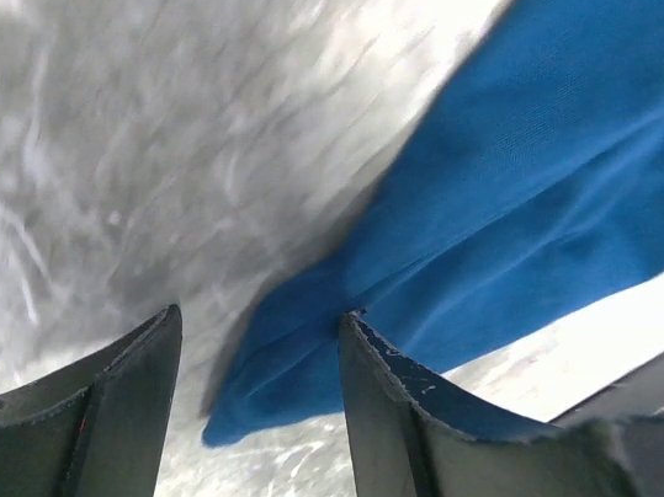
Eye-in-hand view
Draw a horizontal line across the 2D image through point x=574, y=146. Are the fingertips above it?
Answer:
no
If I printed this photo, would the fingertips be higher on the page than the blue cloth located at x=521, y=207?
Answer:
no
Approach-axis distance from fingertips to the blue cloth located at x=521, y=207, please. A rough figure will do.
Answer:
4 centimetres
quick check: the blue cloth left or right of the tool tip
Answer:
right
